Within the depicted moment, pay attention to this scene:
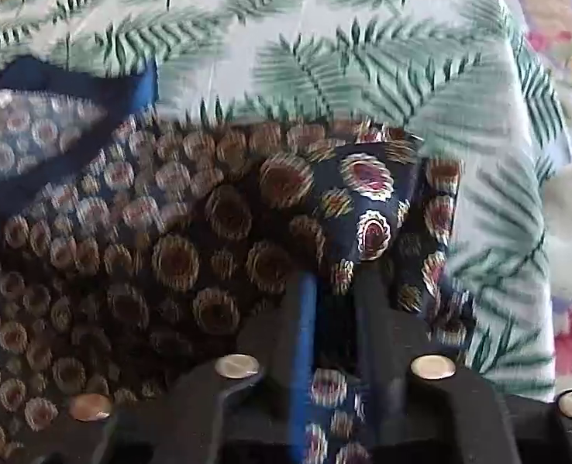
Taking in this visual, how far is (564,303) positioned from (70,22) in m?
0.568

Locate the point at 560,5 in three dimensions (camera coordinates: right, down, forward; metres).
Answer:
(0.620, -0.498, 0.865)

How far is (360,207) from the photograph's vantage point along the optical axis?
11.9 centimetres

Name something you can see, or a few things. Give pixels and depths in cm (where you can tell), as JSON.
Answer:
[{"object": "garment", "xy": [366, 200]}, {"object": "leaf-print sheet", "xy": [321, 36], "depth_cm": 31.9}]

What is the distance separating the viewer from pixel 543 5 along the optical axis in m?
0.860

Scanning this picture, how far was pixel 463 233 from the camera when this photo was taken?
0.688 ft

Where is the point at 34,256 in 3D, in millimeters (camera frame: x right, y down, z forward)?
(-113, 15, 195)

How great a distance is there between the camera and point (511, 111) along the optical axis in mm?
260

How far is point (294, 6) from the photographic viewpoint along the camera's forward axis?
35.1 centimetres

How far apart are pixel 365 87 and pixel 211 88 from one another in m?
0.096

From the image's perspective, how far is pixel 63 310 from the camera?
193 millimetres

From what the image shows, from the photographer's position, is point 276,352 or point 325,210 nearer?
point 276,352

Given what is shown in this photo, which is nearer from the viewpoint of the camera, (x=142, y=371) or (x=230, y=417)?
(x=230, y=417)

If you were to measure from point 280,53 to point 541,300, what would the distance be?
0.225m

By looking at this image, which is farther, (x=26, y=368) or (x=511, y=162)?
(x=511, y=162)

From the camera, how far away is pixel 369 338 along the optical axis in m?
0.089

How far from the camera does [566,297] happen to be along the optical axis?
0.453 metres

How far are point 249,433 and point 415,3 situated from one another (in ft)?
1.194
